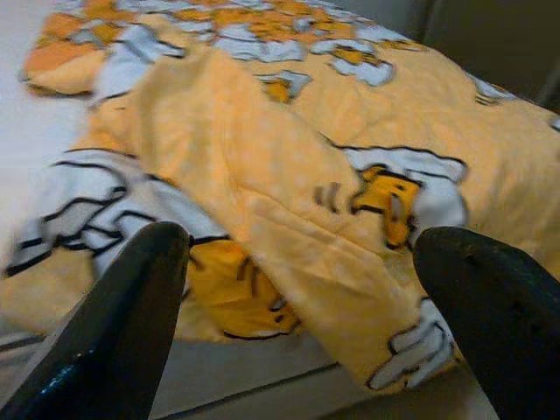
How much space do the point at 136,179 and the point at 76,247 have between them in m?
0.08

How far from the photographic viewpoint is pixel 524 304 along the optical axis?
0.06 metres

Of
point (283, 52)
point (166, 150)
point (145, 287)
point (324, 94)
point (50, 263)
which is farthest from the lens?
point (283, 52)

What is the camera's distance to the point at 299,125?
0.38m

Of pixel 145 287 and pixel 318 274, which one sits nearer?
pixel 145 287

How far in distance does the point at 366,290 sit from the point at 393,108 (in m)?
0.29

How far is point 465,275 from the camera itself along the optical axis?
0.261 feet

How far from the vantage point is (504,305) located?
6.9cm

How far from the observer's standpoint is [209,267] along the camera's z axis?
33.2cm

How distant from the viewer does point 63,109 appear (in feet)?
1.56

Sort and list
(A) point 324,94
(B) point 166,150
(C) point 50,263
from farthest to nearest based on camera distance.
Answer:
(A) point 324,94, (B) point 166,150, (C) point 50,263

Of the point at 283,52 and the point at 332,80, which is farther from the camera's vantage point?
the point at 283,52

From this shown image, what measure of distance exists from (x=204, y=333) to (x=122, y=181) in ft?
0.55

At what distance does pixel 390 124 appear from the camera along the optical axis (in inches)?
18.80

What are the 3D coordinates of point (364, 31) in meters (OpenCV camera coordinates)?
(0.197, -0.416, 0.827)

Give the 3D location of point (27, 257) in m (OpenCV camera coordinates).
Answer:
(-0.216, 0.042, 0.302)

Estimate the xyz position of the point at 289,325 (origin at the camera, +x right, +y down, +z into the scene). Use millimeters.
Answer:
(9, 121, 369)

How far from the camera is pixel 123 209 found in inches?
13.07

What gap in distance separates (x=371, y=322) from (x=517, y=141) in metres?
0.34

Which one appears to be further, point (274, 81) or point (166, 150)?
point (274, 81)

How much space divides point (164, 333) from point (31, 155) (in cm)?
41.3

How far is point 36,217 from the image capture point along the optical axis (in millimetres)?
315

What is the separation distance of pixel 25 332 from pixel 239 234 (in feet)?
0.68
